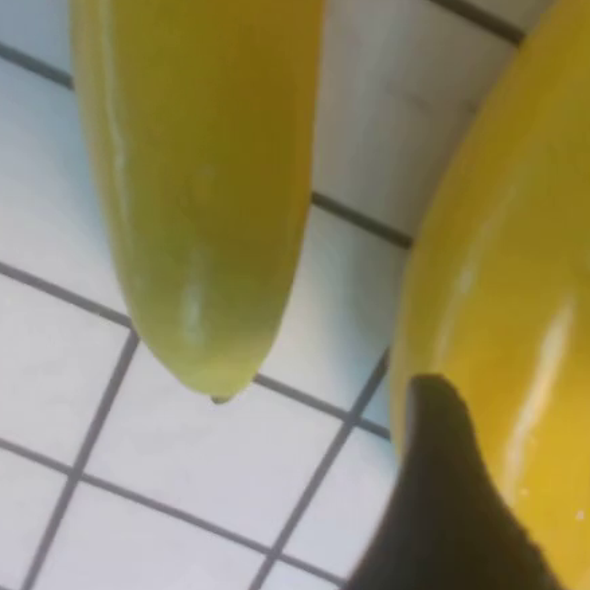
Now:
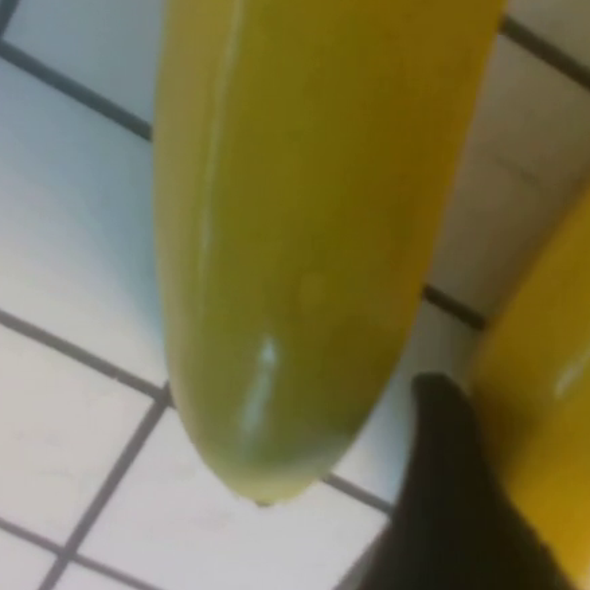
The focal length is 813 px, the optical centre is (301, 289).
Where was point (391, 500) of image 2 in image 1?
[349, 407]
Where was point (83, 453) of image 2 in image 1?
[78, 382]
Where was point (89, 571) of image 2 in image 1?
[96, 489]
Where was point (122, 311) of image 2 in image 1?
[93, 252]
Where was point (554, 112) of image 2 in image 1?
[436, 37]
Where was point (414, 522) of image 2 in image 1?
on the gripper
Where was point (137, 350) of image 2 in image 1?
[110, 285]
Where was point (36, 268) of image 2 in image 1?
[17, 220]
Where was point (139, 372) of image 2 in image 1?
[114, 306]
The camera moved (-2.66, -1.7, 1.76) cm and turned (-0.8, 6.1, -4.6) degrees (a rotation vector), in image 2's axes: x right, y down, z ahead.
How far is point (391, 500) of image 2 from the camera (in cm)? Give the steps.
In image 1: (349, 407)
Lens distortion: small
Without the rotation = (349, 407) rotated by (0.8, -6.1, 4.6) degrees = (253, 395)
Disparity in x = 253 - 391 = -138 px
Pixels from centre = 253 - 301 = -48 px
Depth = (focal length * move right - pixels from centre * move ahead) / disparity = (813 * (-2.66) - (-48) * 1.76) / (-138) = (-2162.58 - (-84.48)) / (-138) = -2078.1 / (-138) = 15.1 cm
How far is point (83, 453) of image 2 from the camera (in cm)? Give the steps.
In image 1: (78, 382)
Lens distortion: small
Without the rotation = (78, 382) rotated by (0.8, -6.1, 4.6) degrees = (-24, 351)
Disparity in x = -24 - 83 = -107 px
Pixels from centre = -24 - 301 = -325 px
Depth = (focal length * move right - pixels from centre * move ahead) / disparity = (813 * (-2.66) - (-325) * 1.76) / (-107) = (-2162.58 - (-572)) / (-107) = -1590.58 / (-107) = 14.9 cm
